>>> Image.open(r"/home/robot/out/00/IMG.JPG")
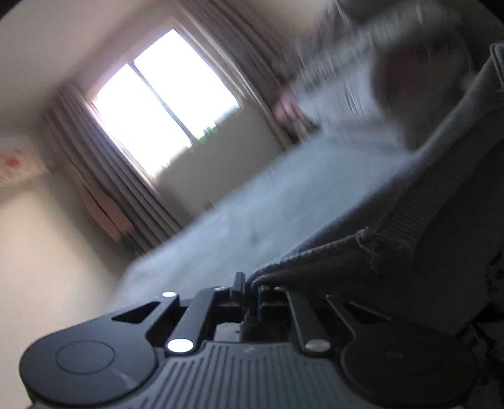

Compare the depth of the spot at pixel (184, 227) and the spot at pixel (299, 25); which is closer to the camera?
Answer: Should be the spot at pixel (299, 25).
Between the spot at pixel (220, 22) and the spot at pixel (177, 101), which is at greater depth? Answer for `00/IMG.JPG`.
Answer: Looks like the spot at pixel (177, 101).
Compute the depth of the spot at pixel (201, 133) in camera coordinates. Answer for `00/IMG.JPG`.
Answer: 2.22 m, roughly.
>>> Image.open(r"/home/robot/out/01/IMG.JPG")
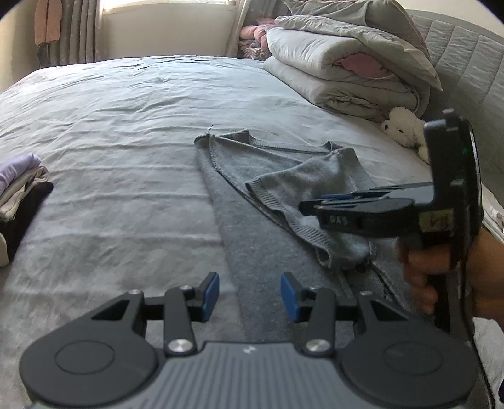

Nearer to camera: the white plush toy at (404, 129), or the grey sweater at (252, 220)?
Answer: The grey sweater is closer.
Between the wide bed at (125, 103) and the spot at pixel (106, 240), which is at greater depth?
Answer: The more distant is the wide bed at (125, 103).
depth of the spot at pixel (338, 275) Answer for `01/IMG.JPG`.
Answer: About 0.19 m.
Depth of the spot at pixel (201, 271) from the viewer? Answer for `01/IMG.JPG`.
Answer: 0.19 m, roughly.
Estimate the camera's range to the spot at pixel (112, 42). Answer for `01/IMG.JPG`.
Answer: Somewhere near 1.48 m.
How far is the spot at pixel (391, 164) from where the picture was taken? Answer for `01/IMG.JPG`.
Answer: About 0.43 m from the camera.
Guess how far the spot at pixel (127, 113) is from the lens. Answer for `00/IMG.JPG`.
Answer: It's about 2.11 m away.
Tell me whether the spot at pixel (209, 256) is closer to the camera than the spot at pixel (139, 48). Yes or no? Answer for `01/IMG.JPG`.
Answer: yes
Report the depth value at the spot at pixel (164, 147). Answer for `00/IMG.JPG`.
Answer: 2.28 m.
